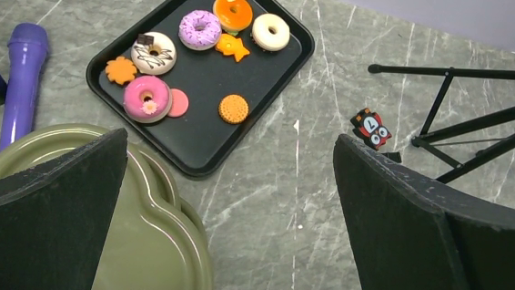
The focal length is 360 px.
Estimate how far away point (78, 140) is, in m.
0.254
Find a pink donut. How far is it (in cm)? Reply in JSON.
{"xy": [146, 95], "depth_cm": 51.7}
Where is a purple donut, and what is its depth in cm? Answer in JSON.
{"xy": [199, 33], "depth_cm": 56.9}
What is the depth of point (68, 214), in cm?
10.1
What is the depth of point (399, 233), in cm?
8.5
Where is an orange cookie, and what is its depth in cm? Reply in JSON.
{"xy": [233, 108], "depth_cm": 57.0}
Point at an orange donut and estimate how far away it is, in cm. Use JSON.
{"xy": [231, 8], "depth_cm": 60.9}
